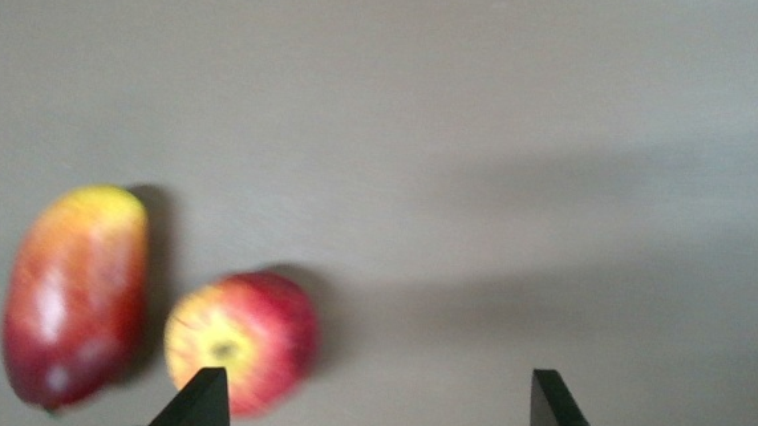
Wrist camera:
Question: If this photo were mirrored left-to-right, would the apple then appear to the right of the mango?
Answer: no

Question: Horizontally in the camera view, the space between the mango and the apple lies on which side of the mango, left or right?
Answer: right

